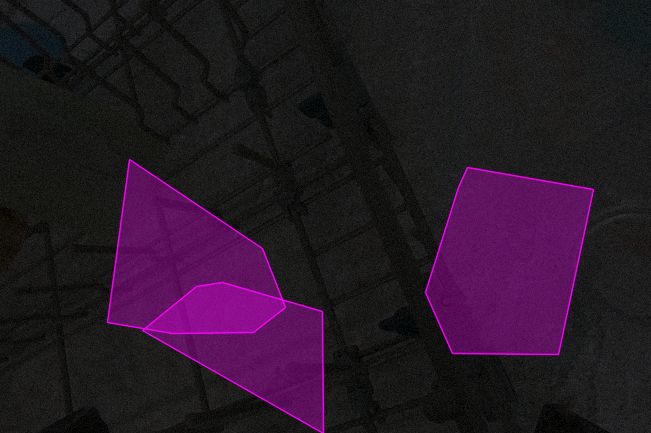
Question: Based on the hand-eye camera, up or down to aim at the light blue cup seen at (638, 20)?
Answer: up

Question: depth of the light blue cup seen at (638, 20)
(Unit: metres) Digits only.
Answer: 0.198

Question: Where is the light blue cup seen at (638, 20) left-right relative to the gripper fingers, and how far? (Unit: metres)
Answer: right by 0.145

